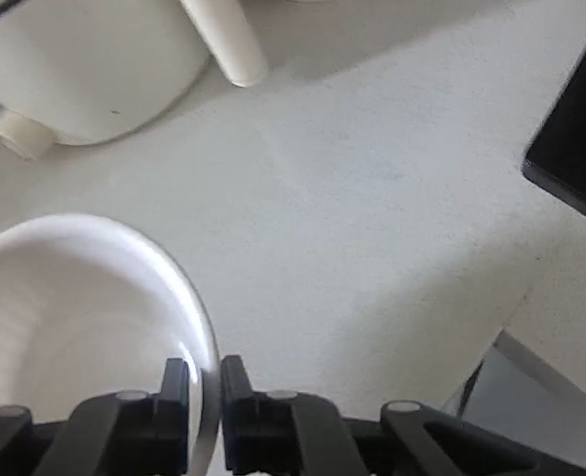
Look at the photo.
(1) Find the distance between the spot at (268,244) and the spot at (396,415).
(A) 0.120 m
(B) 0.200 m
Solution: B
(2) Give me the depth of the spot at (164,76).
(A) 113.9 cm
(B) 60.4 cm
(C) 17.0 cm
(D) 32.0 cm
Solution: D
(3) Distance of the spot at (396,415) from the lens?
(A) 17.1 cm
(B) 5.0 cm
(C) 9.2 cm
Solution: C
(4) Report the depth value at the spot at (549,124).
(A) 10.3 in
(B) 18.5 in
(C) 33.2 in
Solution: A
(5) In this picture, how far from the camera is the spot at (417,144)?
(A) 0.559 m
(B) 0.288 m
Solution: B
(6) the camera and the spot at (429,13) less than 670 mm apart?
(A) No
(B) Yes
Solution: B
